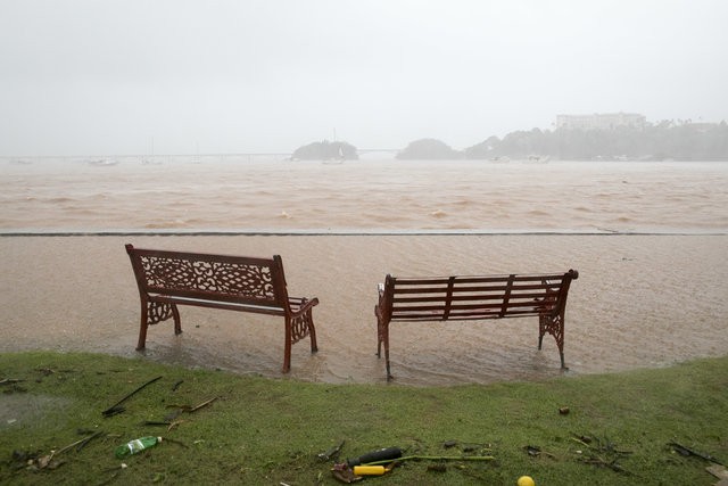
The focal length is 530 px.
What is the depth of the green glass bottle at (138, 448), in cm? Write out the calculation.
Edge pixels: (115, 452), (162, 439)
Real size ≈ 33.0 cm
Size in the image = √((162 - 115)² + (452 - 439)²) = 49 px
Distance = focal length · real size / size in the image = 530 · 33.0 / 49 = 356.9 cm
